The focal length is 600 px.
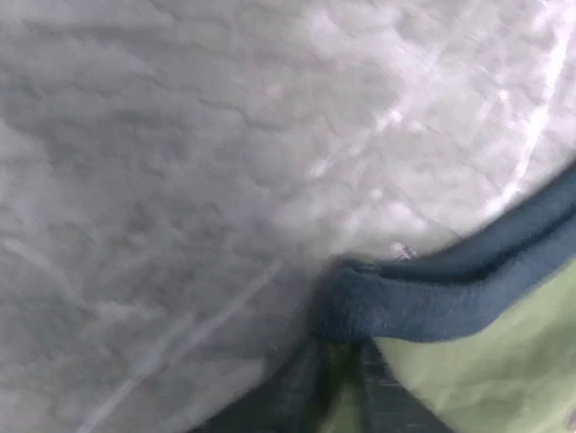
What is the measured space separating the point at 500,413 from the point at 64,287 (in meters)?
0.140

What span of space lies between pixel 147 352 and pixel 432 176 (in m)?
0.078

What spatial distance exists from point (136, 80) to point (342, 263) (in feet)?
0.203

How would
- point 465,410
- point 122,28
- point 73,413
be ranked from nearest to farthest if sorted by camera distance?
point 122,28 → point 73,413 → point 465,410

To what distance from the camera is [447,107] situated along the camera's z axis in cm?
13.8

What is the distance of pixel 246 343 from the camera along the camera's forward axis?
0.142m

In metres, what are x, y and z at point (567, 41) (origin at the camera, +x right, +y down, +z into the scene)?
(0.069, -0.043, 0.144)

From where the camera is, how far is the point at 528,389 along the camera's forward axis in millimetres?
186

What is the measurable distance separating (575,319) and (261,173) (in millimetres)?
123

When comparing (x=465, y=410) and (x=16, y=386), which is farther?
(x=465, y=410)

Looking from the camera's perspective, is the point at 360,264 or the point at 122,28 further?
the point at 360,264

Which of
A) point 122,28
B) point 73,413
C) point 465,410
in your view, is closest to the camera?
point 122,28

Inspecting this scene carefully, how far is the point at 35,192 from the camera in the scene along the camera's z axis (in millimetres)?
111

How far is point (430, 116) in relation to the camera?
0.137 m

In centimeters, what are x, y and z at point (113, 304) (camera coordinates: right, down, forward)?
(-3.5, 1.8, 12.5)

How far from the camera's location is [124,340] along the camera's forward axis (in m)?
0.129

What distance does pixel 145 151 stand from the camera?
0.379 feet

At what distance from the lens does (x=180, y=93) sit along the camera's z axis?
0.374 ft

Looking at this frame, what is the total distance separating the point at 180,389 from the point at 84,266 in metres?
0.039

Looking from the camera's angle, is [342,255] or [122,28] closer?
[122,28]

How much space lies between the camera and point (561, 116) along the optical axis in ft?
0.501

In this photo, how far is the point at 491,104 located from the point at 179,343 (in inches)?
3.63

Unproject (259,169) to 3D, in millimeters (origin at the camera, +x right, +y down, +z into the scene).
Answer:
(-5, -9, 126)
